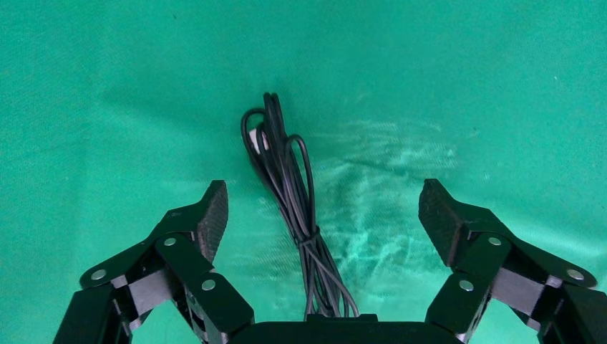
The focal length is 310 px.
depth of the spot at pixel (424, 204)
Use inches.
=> 6 inches
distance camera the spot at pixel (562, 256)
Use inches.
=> 8 inches
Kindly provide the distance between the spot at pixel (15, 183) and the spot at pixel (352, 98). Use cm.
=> 19 centimeters
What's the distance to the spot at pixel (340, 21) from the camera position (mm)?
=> 161 millimeters
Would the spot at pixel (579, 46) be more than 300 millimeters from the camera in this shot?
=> no
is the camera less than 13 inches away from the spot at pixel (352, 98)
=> yes
